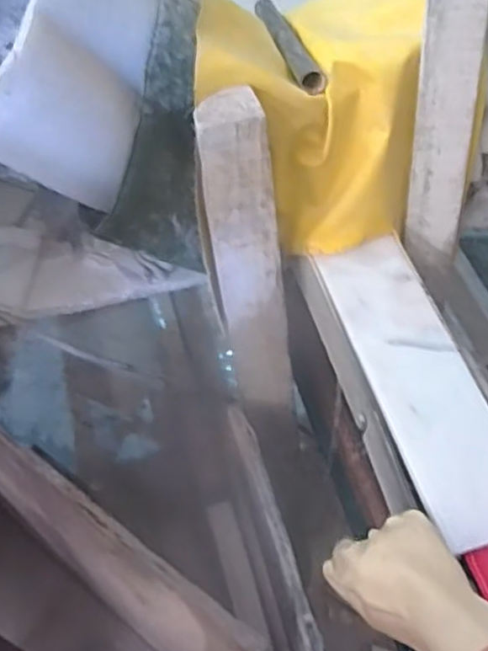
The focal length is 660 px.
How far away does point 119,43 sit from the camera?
0.544 m

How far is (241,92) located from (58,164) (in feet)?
0.608

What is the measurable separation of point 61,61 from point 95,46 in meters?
0.034

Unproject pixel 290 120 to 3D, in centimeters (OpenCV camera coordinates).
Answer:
(4.7, -20.8, 64.7)

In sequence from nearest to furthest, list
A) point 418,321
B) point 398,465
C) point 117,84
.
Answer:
1. point 117,84
2. point 398,465
3. point 418,321

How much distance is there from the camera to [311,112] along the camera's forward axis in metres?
0.641

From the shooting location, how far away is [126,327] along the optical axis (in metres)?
1.631

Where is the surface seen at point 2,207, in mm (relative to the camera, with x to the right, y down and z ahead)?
(-309, -153, 836)

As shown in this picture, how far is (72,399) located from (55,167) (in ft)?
3.277

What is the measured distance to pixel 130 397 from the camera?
5.061 ft

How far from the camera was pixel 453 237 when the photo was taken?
78.9 cm

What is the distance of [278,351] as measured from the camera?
792mm

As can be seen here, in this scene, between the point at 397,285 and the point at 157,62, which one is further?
the point at 397,285

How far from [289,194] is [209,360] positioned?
0.561 meters

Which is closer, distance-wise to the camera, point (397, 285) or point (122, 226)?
point (122, 226)

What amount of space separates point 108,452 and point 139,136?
0.973 m

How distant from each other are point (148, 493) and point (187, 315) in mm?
364

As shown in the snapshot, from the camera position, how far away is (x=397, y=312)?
2.273ft

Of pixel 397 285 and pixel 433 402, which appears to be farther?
pixel 397 285

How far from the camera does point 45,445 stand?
1.439m

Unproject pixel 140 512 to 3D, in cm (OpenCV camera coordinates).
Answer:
(-20.8, 36.7, 136.5)

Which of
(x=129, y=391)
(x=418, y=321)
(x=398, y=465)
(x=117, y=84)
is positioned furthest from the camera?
(x=129, y=391)

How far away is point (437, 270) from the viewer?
0.813 meters
